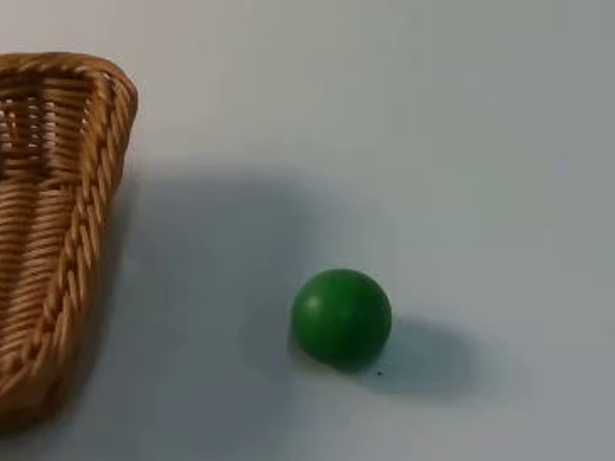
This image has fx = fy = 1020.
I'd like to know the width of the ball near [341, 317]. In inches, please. 1.7 in
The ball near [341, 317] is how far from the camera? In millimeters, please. 431 mm
